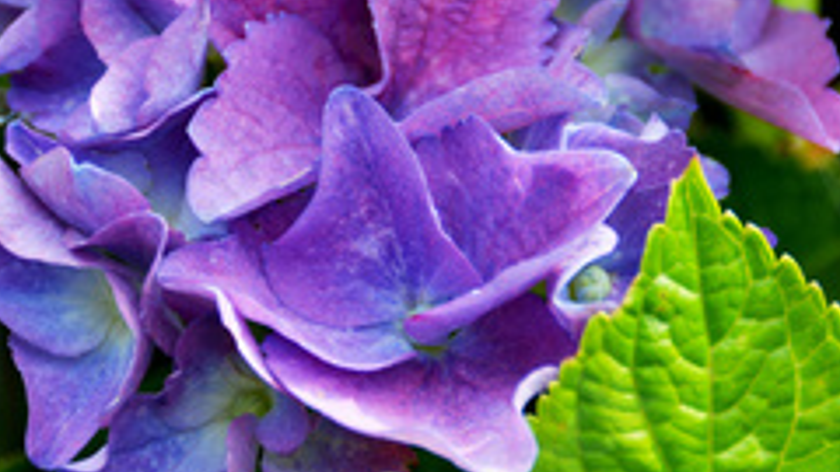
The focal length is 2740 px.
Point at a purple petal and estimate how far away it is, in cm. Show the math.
Location: (446, 389)
Opposite edges: (295, 396), (547, 382)
Apparent span = √((547 - 295)² + (396 - 382)²) = 252 px
Physical span ≈ 3.3 cm
Depth = focal length · physical span / apparent span = 2740 · 3.3 / 252 = 35.9 cm
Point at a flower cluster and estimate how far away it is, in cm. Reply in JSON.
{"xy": [316, 82], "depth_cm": 37.8}
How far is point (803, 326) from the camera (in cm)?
36.3
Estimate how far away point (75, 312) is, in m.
0.38
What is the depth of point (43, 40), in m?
0.39
